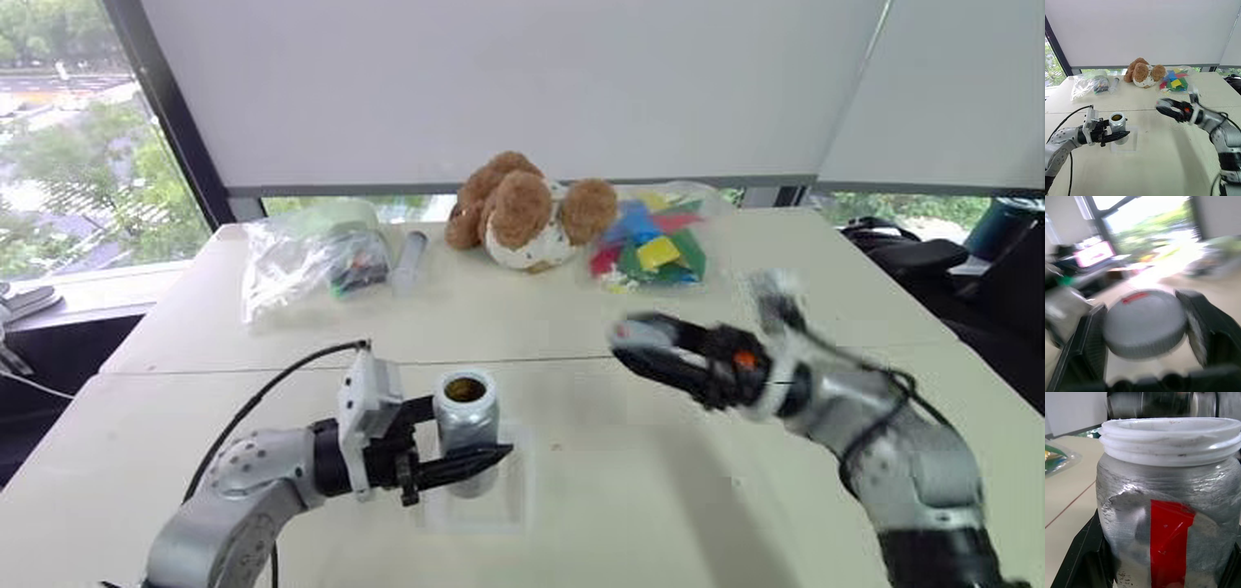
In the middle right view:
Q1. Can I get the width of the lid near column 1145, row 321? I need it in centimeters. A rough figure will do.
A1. Roughly 4 centimeters.

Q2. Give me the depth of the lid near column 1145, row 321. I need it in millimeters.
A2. Roughly 83 millimeters.

